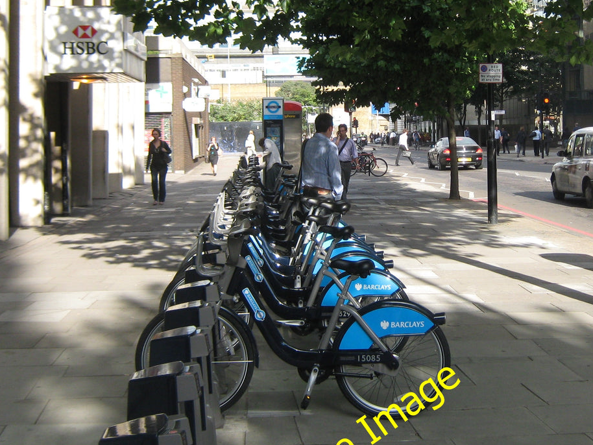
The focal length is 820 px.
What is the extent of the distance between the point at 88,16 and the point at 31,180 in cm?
310

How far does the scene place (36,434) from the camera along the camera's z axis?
459cm

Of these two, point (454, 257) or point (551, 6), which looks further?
point (454, 257)

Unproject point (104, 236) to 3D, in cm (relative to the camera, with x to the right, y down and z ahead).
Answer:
(-304, 21, 1340)

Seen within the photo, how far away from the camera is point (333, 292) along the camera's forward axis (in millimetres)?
5443

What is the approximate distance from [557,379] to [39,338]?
13.1 feet

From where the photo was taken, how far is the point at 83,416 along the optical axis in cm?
487

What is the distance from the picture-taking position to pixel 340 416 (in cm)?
484

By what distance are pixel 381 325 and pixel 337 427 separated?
613 millimetres

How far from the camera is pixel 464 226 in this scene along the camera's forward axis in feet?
46.4

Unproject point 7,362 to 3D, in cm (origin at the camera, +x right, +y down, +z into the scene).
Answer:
(-202, 98, 602)

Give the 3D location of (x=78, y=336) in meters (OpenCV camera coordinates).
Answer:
(-1.73, 0.91, 6.75)

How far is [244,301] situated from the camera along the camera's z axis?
4944 millimetres

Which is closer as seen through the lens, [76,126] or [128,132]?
[76,126]

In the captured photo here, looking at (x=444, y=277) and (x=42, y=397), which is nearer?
(x=42, y=397)

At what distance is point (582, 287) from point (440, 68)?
9.86 metres

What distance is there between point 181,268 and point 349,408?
1846 millimetres

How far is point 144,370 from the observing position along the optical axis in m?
2.77

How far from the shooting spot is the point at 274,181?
16807 millimetres

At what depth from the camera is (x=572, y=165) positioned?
18.2m

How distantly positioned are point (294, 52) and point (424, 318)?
69352 millimetres

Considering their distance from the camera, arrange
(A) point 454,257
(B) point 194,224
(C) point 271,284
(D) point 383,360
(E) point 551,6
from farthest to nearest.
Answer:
1. (B) point 194,224
2. (A) point 454,257
3. (E) point 551,6
4. (C) point 271,284
5. (D) point 383,360

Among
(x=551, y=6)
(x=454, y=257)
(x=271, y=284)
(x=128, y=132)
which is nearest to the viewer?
(x=271, y=284)
